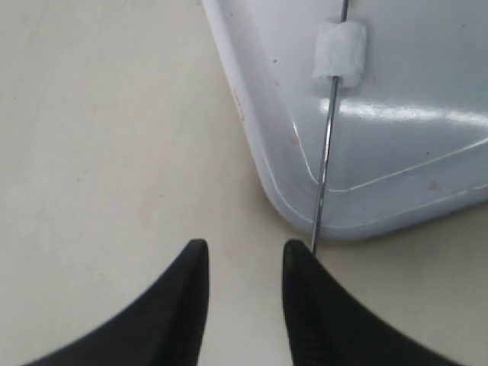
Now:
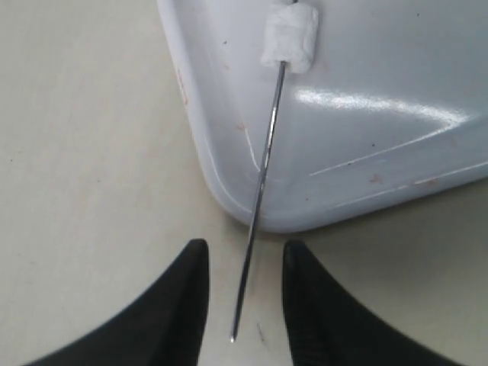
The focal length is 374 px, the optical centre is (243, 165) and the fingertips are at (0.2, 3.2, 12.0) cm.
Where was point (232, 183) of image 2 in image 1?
[291, 194]
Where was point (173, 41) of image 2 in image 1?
[227, 61]
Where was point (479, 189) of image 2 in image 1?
out of view
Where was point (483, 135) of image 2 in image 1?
out of view
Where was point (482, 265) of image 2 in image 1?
out of view
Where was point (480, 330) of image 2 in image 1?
out of view
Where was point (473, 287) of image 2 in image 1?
out of view
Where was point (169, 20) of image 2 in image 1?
[222, 42]
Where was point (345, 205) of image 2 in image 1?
[405, 212]
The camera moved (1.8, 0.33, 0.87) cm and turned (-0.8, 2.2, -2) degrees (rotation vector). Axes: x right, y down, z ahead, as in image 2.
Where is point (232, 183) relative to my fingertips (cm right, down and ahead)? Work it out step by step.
Match in image 1: (291, 194)
Lens distortion: small
With the camera's turn undone = (291, 194) rotated by (0.8, -2.2, 2) degrees = (275, 190)
Shift in x = 275 - 232 = 43 px
Pixels from centre = 275 - 243 = 32 px
Depth = (focal length · move right - pixels from centre · move ahead) / shift = (374 · 1.8 - 32 · 0.87) / 43 = (673.2 - 27.84) / 43 = 645.36 / 43 = 15.0 cm
Right of the camera = (x - centre x) · depth / focal length = (232 - 243) · 15.0 / 374 = -0.4 cm
Down from the camera = (y - centre y) · depth / focal length = (183 - 165) · 15.0 / 374 = 0.7 cm
From the fingertips = (right, down, depth) - fingertips = (-0.4, 0.7, 15.0) - (0.2, 3.2, 12.0) = (-0.6, -2.5, 3.0) cm
Between the fingers? no
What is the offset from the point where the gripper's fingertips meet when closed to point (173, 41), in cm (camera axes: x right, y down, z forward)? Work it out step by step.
Match in image 1: (227, 61)
Lens distortion: small
With the camera's turn undone = (227, 61) rotated by (0.8, -2.2, 2) degrees = (216, 54)
Shift in x = 216 - 173 = 43 px
Pixels from centre = 216 - 243 = -27 px
Depth = (focal length · move right - pixels from centre · move ahead) / shift = (374 · 1.8 - (-27) · 0.87) / 43 = (673.2 - (-23.49)) / 43 = 696.69 / 43 = 16.2 cm
Right of the camera = (x - centre x) · depth / focal length = (173 - 243) · 16.2 / 374 = -3.0 cm
Down from the camera = (y - centre y) · depth / focal length = (41 - 165) · 16.2 / 374 = -5.4 cm
From the fingertips = (right, down, depth) - fingertips = (-3.0, -5.4, 16.2) - (0.2, 3.2, 12.0) = (-3.2, -8.6, 4.2) cm
Between the fingers? no
